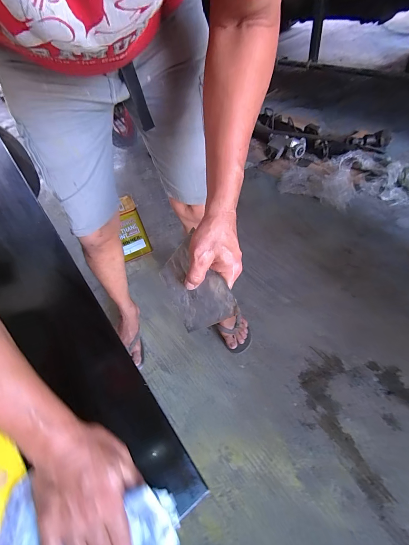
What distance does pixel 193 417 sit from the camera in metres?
0.766

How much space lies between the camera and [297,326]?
2.939ft

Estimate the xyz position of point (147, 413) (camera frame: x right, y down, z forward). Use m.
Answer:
(-0.085, 0.209, 0.371)

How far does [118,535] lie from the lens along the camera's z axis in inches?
10.87

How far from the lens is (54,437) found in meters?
0.266

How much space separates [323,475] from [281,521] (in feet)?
0.491

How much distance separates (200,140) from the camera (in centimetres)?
52.6

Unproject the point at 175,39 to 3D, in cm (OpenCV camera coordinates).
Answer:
(-5.0, -38.2, 44.1)

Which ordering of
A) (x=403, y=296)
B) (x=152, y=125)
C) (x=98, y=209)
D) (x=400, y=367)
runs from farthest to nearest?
1. (x=403, y=296)
2. (x=400, y=367)
3. (x=98, y=209)
4. (x=152, y=125)

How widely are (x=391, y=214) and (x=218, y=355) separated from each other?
100.8cm

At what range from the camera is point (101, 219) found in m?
0.571

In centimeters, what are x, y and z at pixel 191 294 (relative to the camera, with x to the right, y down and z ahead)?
(-2.0, 3.4, 38.7)

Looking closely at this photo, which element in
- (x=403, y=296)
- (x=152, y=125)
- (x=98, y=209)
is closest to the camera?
(x=152, y=125)

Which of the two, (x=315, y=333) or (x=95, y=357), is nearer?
(x=95, y=357)

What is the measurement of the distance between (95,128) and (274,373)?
0.797 meters

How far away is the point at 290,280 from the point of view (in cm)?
103.5

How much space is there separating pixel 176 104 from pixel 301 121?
5.227ft

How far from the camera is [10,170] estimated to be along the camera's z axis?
701 millimetres

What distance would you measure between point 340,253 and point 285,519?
3.057ft

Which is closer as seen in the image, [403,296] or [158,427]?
[158,427]

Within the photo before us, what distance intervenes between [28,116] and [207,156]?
0.346m

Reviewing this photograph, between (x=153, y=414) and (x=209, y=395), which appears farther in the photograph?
(x=209, y=395)

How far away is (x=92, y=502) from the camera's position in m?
0.270
